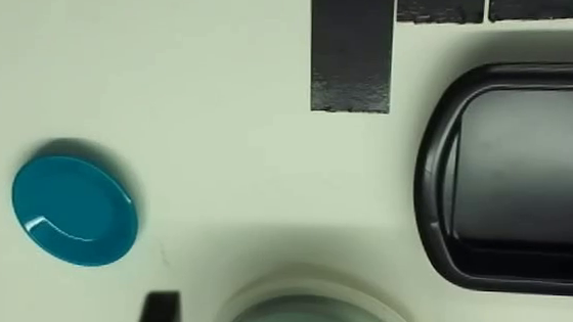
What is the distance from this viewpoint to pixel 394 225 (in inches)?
20.51

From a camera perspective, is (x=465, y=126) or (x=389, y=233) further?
(x=389, y=233)

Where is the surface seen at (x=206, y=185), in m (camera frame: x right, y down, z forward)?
(-0.058, 0.018, 0.532)

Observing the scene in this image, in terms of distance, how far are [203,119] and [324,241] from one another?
12.3cm

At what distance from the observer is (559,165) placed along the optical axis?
47.8 cm

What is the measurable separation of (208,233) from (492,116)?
214mm

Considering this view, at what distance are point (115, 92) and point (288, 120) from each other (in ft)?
0.395

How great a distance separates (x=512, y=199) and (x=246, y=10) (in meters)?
0.208

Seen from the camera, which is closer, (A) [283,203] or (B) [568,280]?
(B) [568,280]

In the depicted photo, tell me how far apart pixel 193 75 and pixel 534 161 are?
0.731 feet

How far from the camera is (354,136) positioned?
0.499 meters

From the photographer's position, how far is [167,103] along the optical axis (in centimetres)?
51.0

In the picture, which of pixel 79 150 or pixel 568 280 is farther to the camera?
pixel 79 150

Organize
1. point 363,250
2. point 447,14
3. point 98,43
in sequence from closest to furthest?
point 447,14, point 98,43, point 363,250

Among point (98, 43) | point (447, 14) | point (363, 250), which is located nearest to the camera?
point (447, 14)

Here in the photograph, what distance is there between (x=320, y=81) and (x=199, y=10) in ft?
0.292

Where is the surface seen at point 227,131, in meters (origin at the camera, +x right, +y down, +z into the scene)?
(-0.040, -0.020, 0.511)

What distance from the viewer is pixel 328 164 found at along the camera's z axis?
50.9 cm

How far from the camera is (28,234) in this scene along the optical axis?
22.09 inches

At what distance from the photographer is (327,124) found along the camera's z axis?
1.634ft

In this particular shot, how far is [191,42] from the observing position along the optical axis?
0.489 meters

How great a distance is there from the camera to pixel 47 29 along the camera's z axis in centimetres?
50.1

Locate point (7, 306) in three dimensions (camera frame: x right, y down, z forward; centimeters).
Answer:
(-23.5, 12.2, 61.1)
